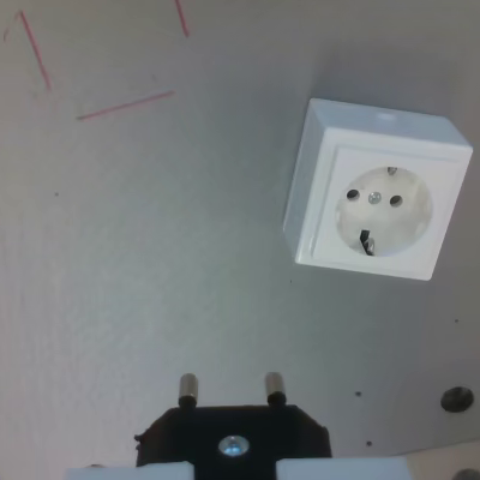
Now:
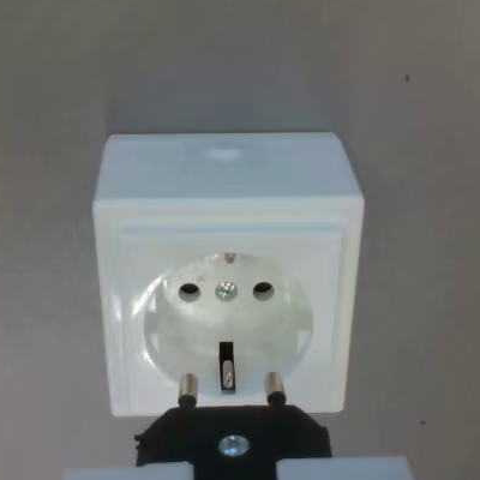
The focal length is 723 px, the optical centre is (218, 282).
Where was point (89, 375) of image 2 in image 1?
[251, 254]
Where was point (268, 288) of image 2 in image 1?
[399, 200]
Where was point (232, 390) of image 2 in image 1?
[373, 255]
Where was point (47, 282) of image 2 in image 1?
[244, 186]
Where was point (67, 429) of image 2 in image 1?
[227, 290]
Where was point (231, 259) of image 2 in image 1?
[392, 172]
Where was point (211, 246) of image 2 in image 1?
[387, 162]
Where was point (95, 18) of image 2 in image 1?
[321, 26]
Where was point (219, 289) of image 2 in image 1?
[370, 196]
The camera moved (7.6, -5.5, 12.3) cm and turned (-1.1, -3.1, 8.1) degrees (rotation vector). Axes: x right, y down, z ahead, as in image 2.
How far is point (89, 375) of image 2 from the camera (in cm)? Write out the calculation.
Same point in image 1: (251, 254)
Lens distortion: small
Without the rotation = (251, 254) rotated by (1.1, 3.1, -8.1) degrees = (285, 233)
Disparity in x = 285 - 89 = 196 px
Pixels from centre = 285 - 218 = 67 px
Depth = (focal length * move right - pixels from centre * move ahead) / disparity = (723 * 7.6 - 67 * 12.3) / 196 = (5494.8 - 824.1) / 196 = 4670.7 / 196 = 23.8 cm
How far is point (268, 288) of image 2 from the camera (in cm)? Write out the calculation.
Same point in image 1: (399, 200)
Lens distortion: small
Without the rotation = (399, 200) rotated by (1.1, 3.1, -8.1) degrees = (427, 157)
Disparity in x = 427 - 268 = 159 px
Pixels from centre = 427 - 218 = 209 px
Depth = (focal length * move right - pixels from centre * move ahead) / disparity = (723 * 7.6 - 209 * 12.3) / 159 = (5494.8 - 2570.7) / 159 = 2924.1 / 159 = 18.4 cm
